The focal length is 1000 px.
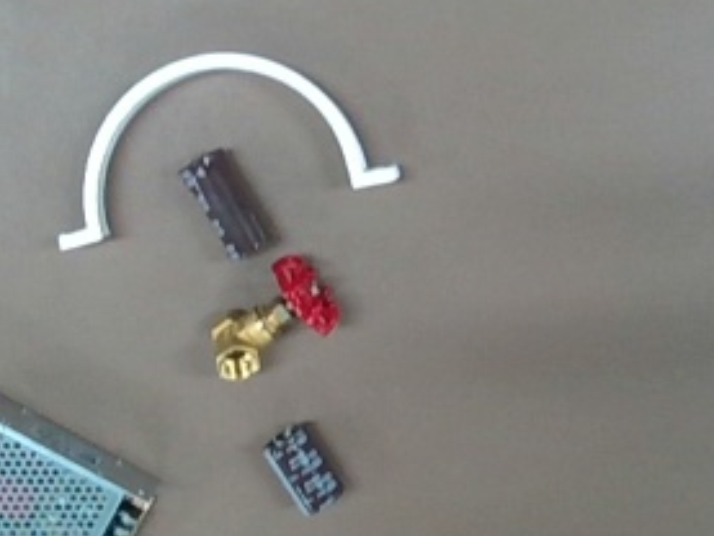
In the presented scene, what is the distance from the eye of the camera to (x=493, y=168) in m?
0.592

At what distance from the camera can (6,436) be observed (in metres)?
0.576

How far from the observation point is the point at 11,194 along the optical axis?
593 millimetres

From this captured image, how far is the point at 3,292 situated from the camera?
0.601 m

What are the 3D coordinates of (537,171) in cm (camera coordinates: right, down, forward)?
(10.7, -5.8, 59.3)

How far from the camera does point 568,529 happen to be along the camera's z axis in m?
0.623

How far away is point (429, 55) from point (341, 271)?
138mm

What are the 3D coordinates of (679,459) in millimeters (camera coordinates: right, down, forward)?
(197, 117, 617)

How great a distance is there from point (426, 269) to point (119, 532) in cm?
24.2

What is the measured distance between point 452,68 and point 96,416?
30.0 centimetres

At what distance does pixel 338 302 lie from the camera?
1.979ft

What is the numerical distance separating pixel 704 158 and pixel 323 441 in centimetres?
28.5

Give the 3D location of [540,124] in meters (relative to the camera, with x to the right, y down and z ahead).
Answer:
(0.108, -0.085, 0.589)

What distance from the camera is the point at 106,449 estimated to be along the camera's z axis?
0.615m

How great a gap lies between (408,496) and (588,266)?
7.01 inches

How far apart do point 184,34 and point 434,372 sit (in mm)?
250

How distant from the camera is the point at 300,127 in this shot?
589 mm

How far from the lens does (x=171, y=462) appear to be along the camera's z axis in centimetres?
61.6

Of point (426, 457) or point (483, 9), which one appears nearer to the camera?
point (483, 9)
